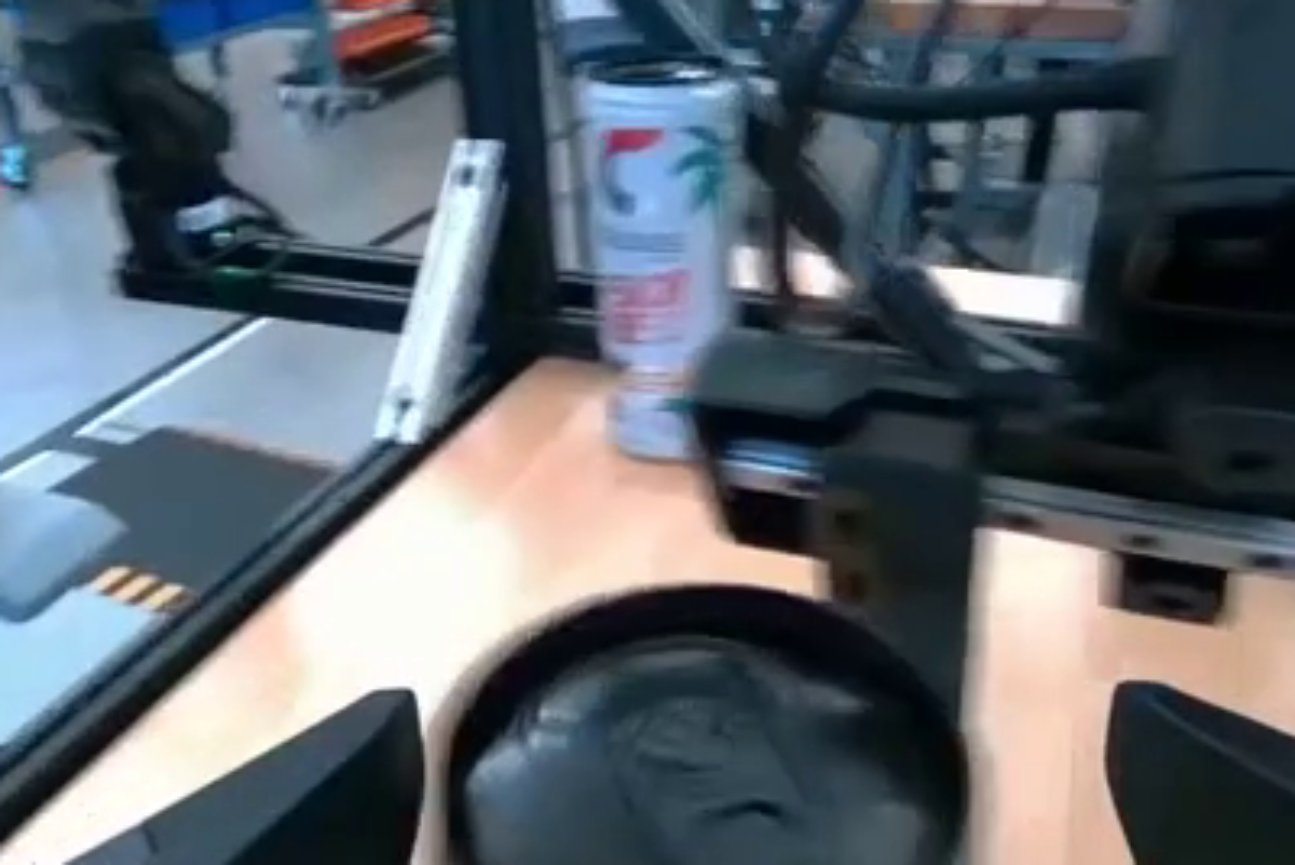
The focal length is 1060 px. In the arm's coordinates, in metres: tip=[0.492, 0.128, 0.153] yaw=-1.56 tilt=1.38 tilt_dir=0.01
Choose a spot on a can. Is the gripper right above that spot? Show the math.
Can: at (662, 98)
Spot straight below the gripper: (750, 841)
Error right in the image ≈ -0.008 m
Error up in the image ≈ 0.319 m
Image right, in the arm's axes = (cos(yaw), sin(yaw)) = (cos(-1.56), sin(-1.56)) = (0.011, -1.000)
Image up, in the arm's axes = (-sin(yaw), cos(yaw)) = (1.000, 0.011)
Move = error right × image right + error up × image up = -0.008 × (0.011, -1.000) + 0.319 × (1.000, 0.011) = (0.319, 0.012) m
New position = tip + move = (0.492, 0.128) + (0.319, 0.012) = (0.811, 0.140) m
Distance to move = √(0.319² + 0.012²) = 0.319 m
Lined up (within 0.02 m)? 0.319 ≥ 0.02, so no
